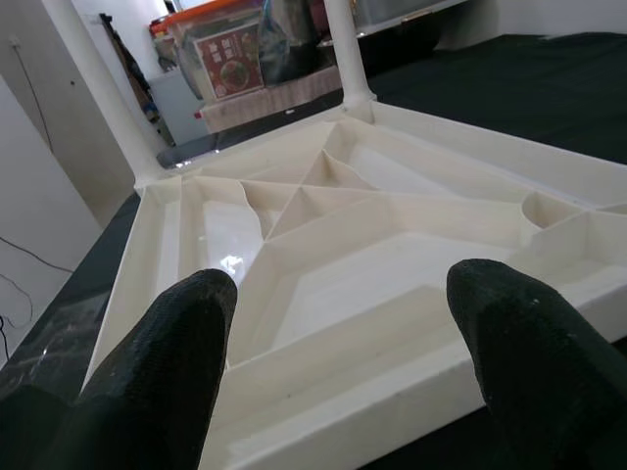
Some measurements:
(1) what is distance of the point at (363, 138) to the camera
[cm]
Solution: 42.5 cm
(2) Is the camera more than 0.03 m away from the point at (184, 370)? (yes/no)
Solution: yes
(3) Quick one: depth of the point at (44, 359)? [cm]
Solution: 28.9 cm
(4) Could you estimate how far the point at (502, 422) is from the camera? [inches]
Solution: 3.1 in
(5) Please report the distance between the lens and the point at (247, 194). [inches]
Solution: 14.2 in
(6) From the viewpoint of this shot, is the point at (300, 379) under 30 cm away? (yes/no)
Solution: yes
